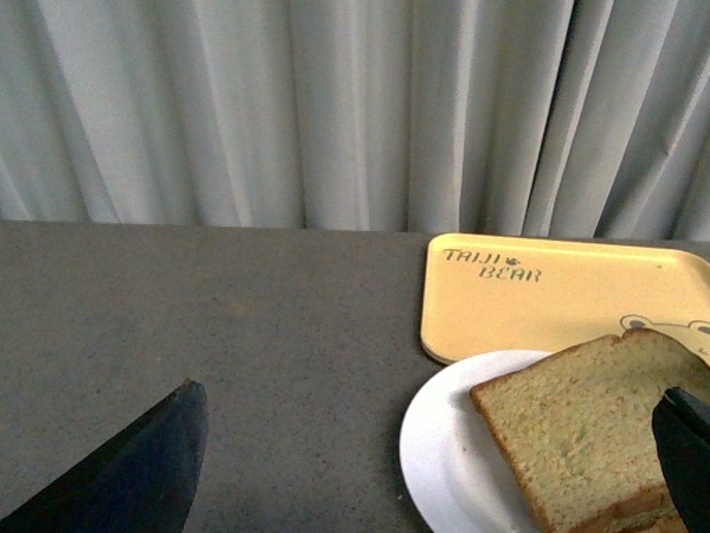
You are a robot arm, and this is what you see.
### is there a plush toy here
No

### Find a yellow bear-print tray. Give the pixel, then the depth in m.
(558,291), 0.566 metres

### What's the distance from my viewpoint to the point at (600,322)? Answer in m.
0.523

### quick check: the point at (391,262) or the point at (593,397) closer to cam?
point at (593,397)

